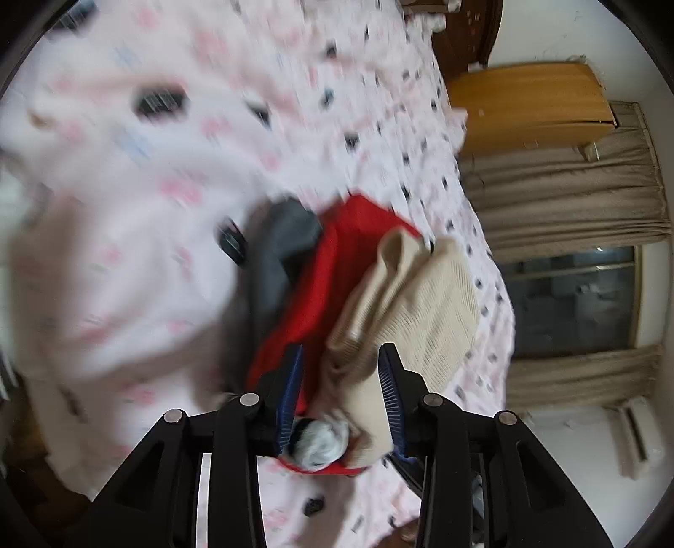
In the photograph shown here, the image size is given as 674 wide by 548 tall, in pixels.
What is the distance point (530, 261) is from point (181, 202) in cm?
234.8

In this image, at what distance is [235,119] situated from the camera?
4.57 inches

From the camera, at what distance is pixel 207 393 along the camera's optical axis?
119 mm

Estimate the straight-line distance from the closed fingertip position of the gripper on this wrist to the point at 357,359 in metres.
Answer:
0.012

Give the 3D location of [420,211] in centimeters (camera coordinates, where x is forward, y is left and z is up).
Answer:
(50.1, -17.1, 15.3)

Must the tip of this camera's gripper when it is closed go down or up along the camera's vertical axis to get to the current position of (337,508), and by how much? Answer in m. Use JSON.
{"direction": "down", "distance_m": 0.197}

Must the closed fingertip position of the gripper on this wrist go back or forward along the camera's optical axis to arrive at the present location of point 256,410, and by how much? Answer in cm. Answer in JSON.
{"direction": "back", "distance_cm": 5.8}

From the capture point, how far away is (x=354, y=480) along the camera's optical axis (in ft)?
0.744

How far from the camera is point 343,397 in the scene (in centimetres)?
11.5

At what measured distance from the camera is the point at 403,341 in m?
0.136

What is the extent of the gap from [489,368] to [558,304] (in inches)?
59.83

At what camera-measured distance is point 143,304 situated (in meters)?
0.093

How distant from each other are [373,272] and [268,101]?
0.457ft

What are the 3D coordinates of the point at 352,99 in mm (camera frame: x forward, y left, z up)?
(281, -20, 248)

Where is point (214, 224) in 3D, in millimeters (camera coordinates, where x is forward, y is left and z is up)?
(120, 63, 31)

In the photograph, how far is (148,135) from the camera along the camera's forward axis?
0.258 ft

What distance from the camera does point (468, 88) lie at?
1057 mm

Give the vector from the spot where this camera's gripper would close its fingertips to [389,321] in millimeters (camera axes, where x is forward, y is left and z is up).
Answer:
(2, -27, 16)

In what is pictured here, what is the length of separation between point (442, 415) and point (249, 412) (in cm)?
6.0

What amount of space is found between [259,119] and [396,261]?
4.91 inches

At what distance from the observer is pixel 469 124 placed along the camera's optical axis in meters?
1.140

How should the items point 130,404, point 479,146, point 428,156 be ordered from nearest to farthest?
point 130,404
point 428,156
point 479,146

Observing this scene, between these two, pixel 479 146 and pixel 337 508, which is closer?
pixel 337 508

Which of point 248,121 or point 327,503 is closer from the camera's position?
point 248,121

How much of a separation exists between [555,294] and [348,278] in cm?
238.2

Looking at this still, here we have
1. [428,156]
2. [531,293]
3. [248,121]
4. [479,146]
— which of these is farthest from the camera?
[531,293]

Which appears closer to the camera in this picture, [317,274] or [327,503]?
[317,274]
